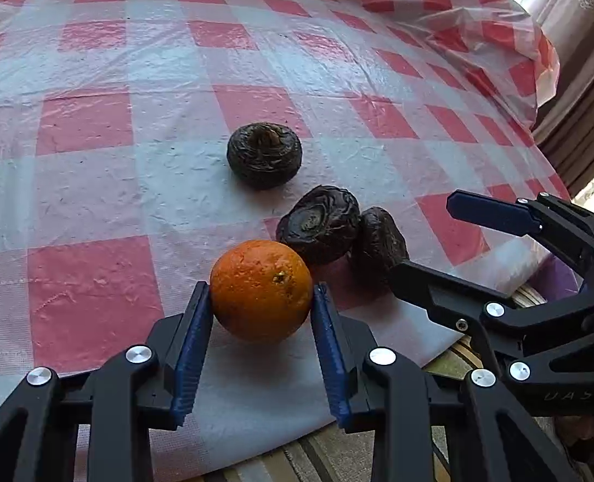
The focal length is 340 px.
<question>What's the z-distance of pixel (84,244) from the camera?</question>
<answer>12 cm</answer>
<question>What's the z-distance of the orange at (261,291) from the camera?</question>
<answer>11 cm</answer>
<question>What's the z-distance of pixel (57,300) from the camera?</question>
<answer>11 cm</answer>
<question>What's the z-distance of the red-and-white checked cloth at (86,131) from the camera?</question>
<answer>15 cm</answer>
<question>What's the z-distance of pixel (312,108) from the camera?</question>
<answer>23 cm</answer>
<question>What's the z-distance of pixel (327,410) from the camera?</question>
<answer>13 cm</answer>
